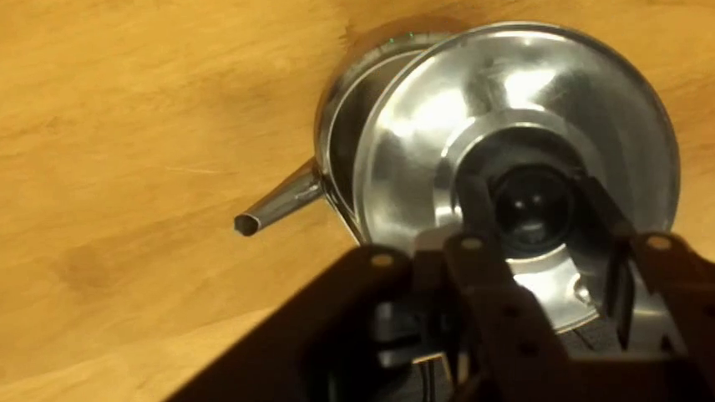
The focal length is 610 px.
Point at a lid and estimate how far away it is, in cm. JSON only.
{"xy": [523, 77], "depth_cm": 17.4}
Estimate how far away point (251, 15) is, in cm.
33.3
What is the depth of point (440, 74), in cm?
17.5
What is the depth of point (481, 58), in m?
0.174
